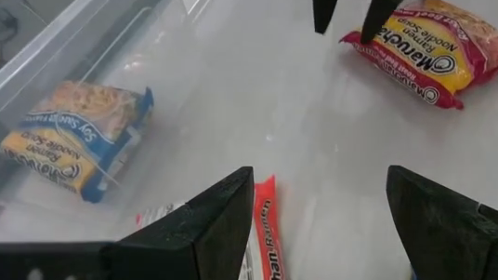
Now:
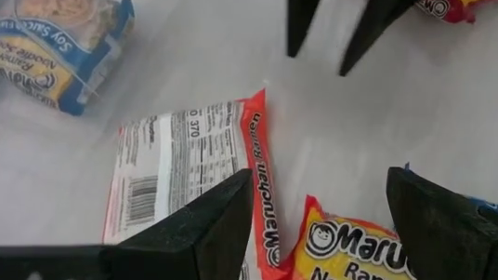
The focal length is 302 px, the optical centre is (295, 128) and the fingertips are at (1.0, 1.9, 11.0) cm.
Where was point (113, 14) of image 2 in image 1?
[136, 107]
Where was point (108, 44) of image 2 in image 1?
[129, 133]
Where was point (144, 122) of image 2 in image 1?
[161, 211]
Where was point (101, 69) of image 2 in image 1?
[121, 156]
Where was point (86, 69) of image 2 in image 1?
[108, 158]
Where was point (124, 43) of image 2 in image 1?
[143, 131]
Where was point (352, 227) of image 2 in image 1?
out of view
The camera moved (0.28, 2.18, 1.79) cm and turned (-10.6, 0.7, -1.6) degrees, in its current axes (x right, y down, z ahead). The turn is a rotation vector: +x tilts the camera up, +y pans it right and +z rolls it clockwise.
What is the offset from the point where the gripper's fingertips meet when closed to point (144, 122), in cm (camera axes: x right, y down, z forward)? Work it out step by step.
Same point in image 1: (161, 211)
Lens distortion: small
With the camera's turn undone = (161, 211) rotated by (10.6, -0.7, 1.6) degrees = (159, 150)
Shift in y = 150 − 122 = 28 px
Pixels from centre = 150 − 128 = 22 px
Depth = (focal length × move down − pixels from centre × move ahead) ÷ shift = (302 × 2.18 − 22 × 1.79) ÷ 28 = (658.36 − 39.38) ÷ 28 = 618.98 ÷ 28 = 22.1 cm
Right of the camera = (x − centre x) × depth ÷ focal length = (144 − 295) × 22.1 ÷ 302 = -11.1 cm
Down from the camera = (y − centre y) × depth ÷ focal length = (122 − 128) × 22.1 ÷ 302 = -0.4 cm
From the fingertips = (right, down, depth) − fingertips = (-11.1, -0.4, 22.1) − (1.0, 1.9, 11.0) = (-12.1, -2.3, 11.1) cm
If I closed now, would that point be between the fingertips? no
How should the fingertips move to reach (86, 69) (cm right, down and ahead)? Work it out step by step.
Same point in image 1: (108, 158)
Lens distortion: small
With the camera's turn undone = (108, 158) rotated by (10.6, -0.7, 1.6) degrees = (103, 97)
Shift in y = 97 − 69 = 28 px
Pixels from centre = 97 − 128 = -31 px
Depth = (focal length × move down − pixels from centre × move ahead) ÷ shift = (302 × 2.18 − (-31) × 1.79) ÷ 28 = (658.36 − (-55.49)) ÷ 28 = 713.85 ÷ 28 = 25.5 cm
Right of the camera ≈ -17.8 cm
Down from the camera ≈ -5.1 cm
From the fingertips = (right, down, depth) − fingertips = (-17.8, -5.1, 25.5) − (1.0, 1.9, 11.0) = (-18.8, -7.0, 14.5) cm
If I closed now, would that point be between the fingertips? no
